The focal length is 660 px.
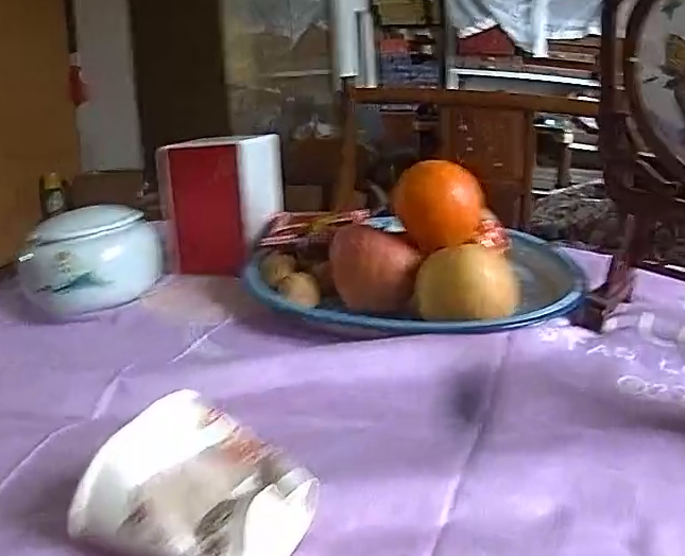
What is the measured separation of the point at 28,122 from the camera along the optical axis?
2311mm

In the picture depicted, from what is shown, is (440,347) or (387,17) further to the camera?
(387,17)

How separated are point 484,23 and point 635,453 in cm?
471.5

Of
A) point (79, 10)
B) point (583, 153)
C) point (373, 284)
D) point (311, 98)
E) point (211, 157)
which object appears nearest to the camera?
point (373, 284)

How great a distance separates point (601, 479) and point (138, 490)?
0.232 meters

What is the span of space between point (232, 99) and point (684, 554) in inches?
93.73

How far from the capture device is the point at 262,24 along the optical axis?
2.652 m

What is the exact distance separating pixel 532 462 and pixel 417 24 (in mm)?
4901

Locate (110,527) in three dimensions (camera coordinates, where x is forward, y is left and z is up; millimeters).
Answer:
(245, 97, -100)

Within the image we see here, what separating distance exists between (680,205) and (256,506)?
1.387 ft

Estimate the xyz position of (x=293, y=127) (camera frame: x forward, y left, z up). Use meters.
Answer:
(2.985, 0.215, 0.706)

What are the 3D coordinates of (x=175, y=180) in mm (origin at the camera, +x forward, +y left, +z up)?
(649, 165, 104)

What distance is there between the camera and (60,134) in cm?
248.1

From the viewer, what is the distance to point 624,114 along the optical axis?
1.613ft

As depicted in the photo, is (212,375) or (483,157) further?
(483,157)

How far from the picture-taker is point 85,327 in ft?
1.741

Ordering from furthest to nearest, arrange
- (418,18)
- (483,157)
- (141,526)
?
1. (418,18)
2. (483,157)
3. (141,526)

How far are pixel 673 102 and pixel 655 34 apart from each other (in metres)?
0.057

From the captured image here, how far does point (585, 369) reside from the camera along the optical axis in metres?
0.439

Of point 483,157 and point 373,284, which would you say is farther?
point 483,157

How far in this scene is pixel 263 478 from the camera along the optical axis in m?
0.267

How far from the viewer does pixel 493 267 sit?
0.491 meters

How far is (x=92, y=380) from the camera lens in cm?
43.3
